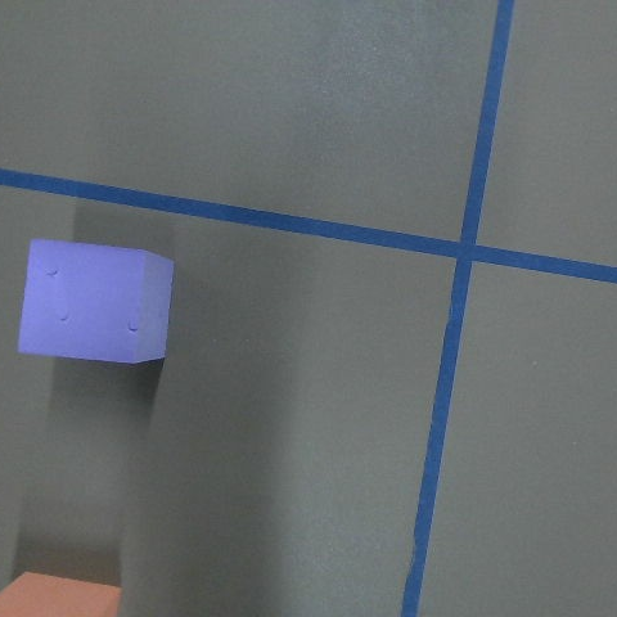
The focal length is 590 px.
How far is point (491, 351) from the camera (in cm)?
37.3
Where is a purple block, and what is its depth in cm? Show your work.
Position in the image: (97, 301)
Endpoints: (24, 295), (168, 309)
Apparent size = √((168 - 24)² + (309 - 295)²) = 145 px
Actual size ≈ 7.7 cm
Depth = focal length · actual size / apparent size = 590 · 7.7 / 145 = 31.3 cm
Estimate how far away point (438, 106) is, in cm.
37.6
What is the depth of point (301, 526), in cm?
36.9
